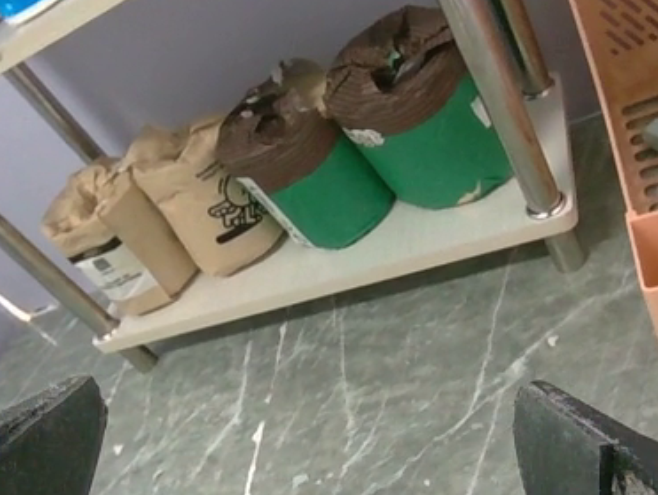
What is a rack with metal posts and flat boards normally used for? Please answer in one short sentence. It is used for storing and displaying things.
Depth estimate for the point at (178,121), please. The camera is 0.778 m from the point at (178,121).
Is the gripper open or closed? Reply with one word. Open
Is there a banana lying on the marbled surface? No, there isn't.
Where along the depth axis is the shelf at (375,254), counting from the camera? Estimated at 0.590 m.
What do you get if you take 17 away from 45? 28
